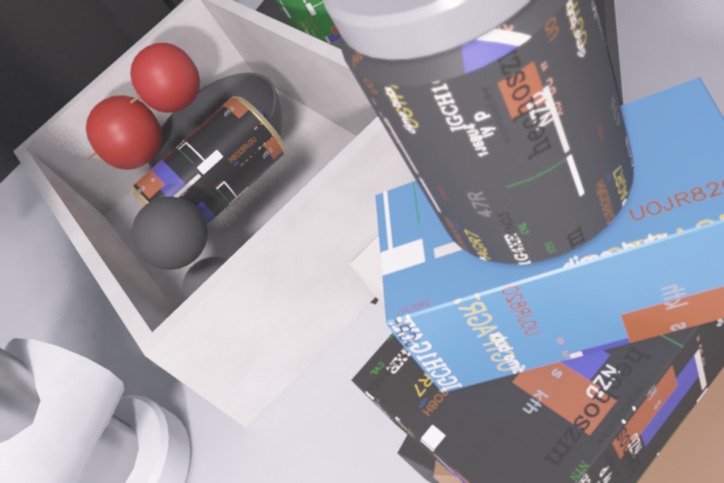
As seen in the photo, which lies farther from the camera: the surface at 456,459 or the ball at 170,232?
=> The ball at 170,232
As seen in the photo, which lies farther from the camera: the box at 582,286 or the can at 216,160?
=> The can
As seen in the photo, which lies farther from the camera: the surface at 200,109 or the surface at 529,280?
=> The surface at 200,109
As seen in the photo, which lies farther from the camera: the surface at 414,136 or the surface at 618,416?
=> The surface at 618,416
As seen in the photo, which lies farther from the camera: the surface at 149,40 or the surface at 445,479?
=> The surface at 149,40
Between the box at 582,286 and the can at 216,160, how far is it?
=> 389 mm
